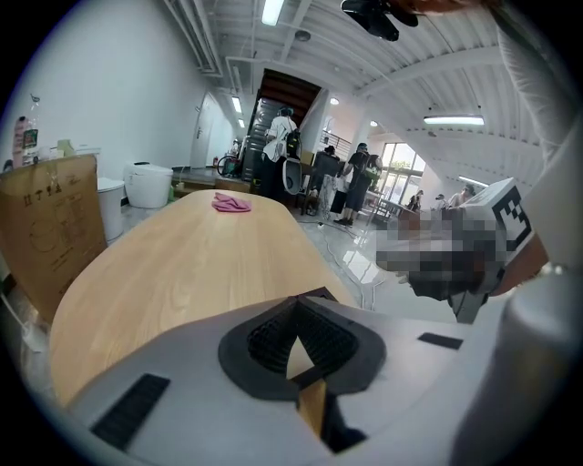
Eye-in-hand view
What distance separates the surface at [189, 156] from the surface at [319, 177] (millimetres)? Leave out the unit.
3026

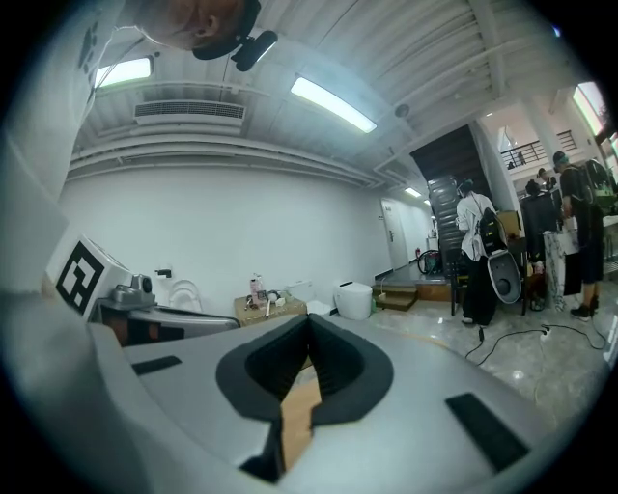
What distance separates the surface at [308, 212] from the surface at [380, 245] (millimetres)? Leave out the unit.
2035

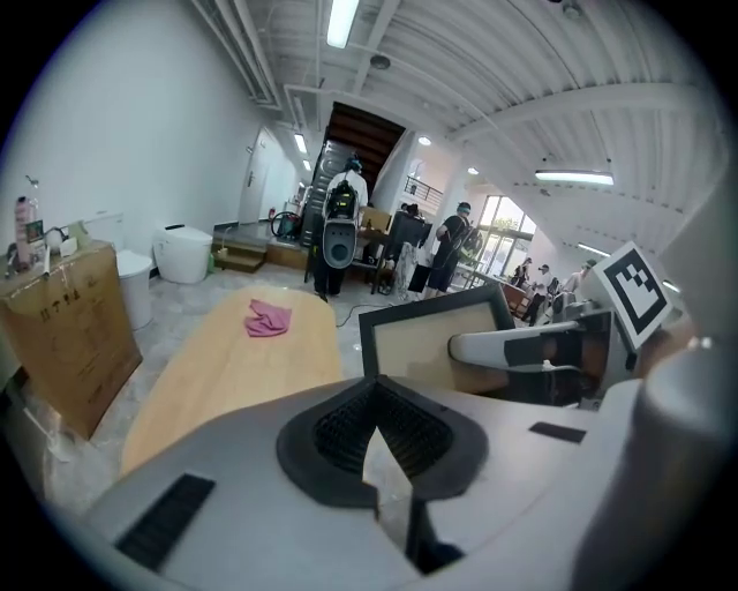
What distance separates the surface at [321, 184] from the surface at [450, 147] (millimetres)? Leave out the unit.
2154

